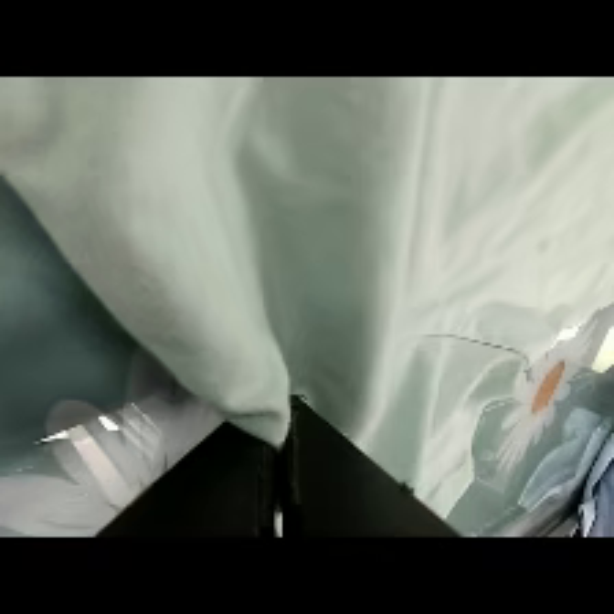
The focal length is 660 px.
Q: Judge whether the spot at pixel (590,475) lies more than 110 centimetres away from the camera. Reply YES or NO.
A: NO
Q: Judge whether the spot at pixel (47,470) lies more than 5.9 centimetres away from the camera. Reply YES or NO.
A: YES
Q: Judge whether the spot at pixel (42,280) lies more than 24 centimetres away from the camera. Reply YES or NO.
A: NO
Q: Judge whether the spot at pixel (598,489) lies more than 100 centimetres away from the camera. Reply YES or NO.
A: NO
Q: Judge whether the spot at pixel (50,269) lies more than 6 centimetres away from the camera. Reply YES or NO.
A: YES
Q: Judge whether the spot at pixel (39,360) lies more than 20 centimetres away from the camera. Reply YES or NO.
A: NO
